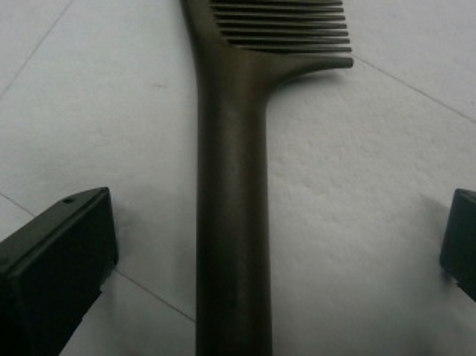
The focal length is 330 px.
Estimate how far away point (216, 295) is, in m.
0.08
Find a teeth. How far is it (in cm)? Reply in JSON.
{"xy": [268, 26], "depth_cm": 9.9}
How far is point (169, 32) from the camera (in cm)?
10.6
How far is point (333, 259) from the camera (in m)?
0.10
